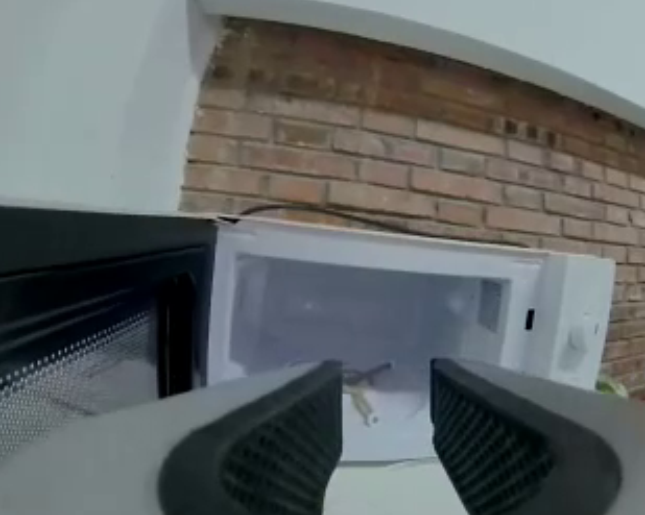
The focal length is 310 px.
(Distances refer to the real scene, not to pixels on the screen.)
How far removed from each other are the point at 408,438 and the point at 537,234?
2.026ft

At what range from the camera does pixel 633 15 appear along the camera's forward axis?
0.46m

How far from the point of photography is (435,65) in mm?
620

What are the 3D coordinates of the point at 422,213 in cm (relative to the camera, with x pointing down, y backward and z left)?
(-9.3, -65.2, -21.6)

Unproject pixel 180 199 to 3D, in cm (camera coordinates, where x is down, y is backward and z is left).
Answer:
(-11.3, -63.3, 29.5)

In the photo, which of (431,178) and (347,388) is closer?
(347,388)

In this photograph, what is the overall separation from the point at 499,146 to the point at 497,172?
6.5 cm

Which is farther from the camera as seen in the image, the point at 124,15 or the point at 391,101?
the point at 391,101

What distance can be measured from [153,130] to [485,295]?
0.58 meters

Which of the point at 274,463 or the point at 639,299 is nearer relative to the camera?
the point at 274,463

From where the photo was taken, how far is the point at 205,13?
21.09 inches

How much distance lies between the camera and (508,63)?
524 millimetres

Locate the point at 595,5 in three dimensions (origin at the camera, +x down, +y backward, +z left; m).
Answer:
(-0.642, -0.454, -0.686)

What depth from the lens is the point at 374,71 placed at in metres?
0.62

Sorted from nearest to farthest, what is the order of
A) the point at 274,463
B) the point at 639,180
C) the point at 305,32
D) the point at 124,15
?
the point at 274,463 → the point at 124,15 → the point at 305,32 → the point at 639,180

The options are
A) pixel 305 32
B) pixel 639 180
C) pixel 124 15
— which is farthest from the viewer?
pixel 639 180

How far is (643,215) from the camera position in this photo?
67.2 centimetres

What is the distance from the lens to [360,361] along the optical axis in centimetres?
50.1

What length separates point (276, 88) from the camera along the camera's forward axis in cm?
61.8

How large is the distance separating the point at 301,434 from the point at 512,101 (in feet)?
2.77

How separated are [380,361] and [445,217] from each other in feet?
1.14

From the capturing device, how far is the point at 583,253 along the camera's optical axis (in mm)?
673

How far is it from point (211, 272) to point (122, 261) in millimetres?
120
